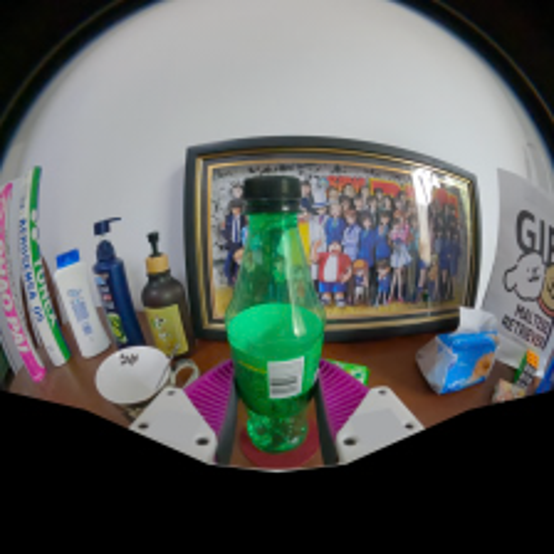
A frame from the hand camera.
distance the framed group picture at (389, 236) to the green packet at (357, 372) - 23.2 centimeters
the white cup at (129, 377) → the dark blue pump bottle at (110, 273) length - 16.9 centimeters
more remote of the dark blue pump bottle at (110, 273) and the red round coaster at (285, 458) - the dark blue pump bottle
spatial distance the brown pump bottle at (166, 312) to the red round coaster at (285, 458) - 25.2 centimeters
